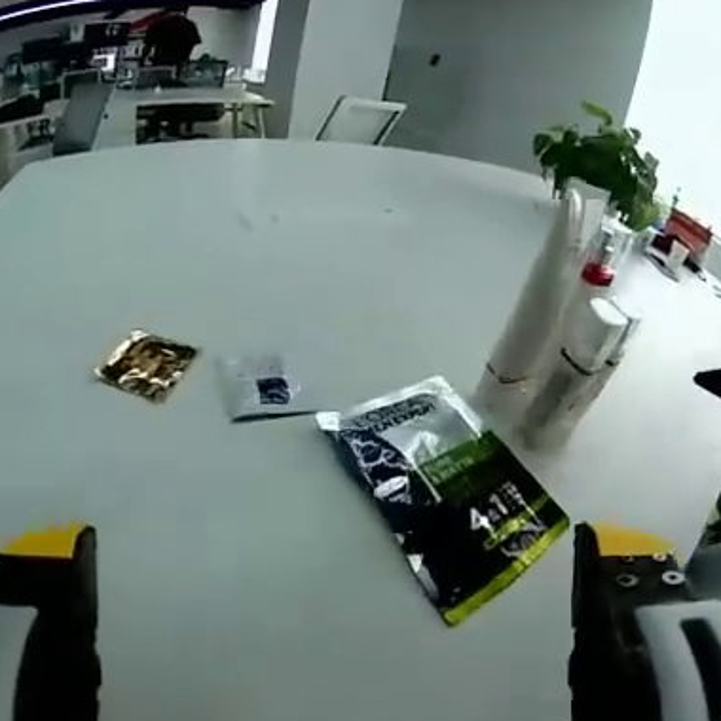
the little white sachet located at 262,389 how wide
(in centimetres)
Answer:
About 5.5 cm across.
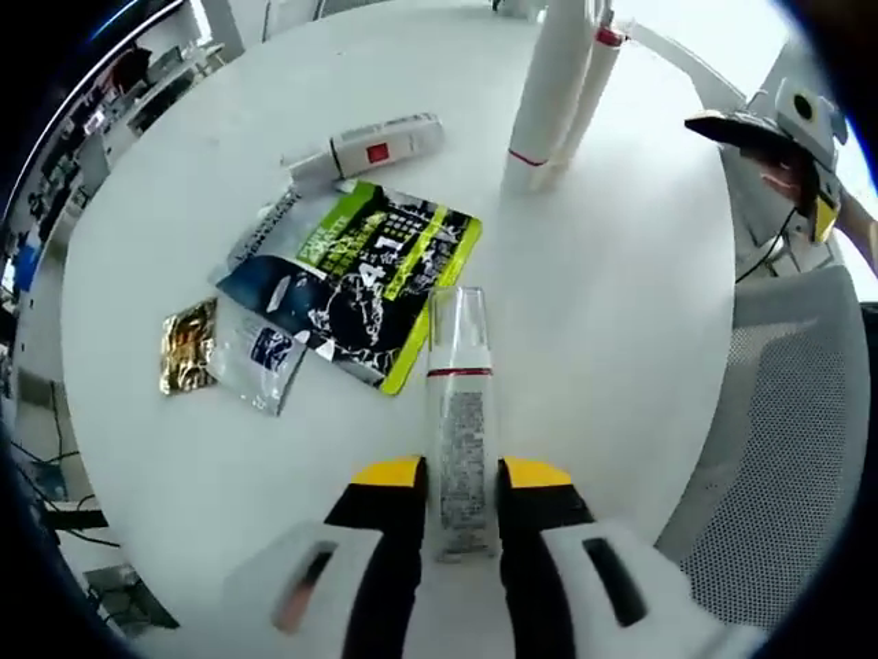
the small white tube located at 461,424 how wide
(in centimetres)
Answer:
About 2.5 cm across.
